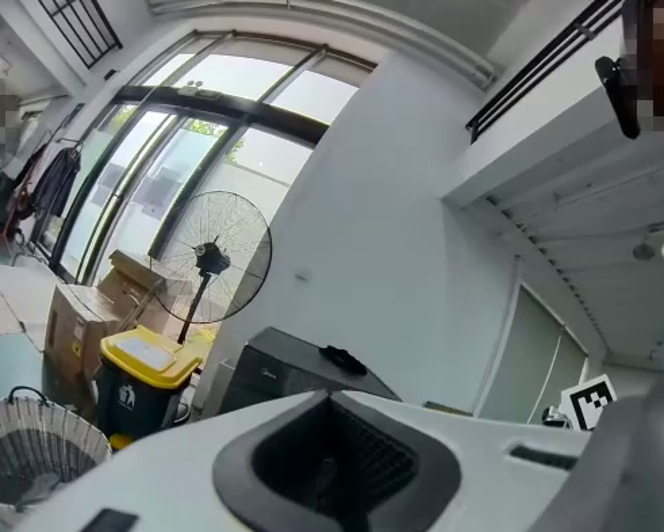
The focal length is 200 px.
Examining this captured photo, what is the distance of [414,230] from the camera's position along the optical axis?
5.245 ft

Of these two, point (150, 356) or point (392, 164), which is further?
point (392, 164)

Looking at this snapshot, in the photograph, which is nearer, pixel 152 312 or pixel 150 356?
pixel 150 356

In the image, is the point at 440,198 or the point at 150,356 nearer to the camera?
the point at 150,356

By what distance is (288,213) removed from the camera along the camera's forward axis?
1465 mm

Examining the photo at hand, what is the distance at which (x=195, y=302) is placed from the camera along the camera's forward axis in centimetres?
107.7

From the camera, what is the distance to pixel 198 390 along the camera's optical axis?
1.134m

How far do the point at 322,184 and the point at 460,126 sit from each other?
1874 mm

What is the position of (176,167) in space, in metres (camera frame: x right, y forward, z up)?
(-1.589, 1.748, 1.075)

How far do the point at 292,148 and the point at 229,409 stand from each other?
2196 mm

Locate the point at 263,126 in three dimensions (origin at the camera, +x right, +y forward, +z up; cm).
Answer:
(-71.0, 193.5, 149.5)

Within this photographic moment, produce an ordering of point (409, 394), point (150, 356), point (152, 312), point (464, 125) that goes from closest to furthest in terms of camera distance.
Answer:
point (150, 356)
point (152, 312)
point (409, 394)
point (464, 125)

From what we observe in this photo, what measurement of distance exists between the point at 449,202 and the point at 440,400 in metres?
1.731

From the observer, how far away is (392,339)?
1.428 m

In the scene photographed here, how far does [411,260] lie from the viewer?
155.2 centimetres

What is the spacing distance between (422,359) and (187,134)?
3241 mm

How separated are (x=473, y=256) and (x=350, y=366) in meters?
1.562

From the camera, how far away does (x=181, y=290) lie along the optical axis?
117.5 centimetres

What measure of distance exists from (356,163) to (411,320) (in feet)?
4.356

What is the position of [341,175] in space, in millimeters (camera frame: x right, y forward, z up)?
(76, 1581, 719)

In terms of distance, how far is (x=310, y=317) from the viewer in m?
1.366

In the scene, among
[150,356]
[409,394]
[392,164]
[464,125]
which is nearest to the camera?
[150,356]

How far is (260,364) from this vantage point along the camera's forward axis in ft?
1.792
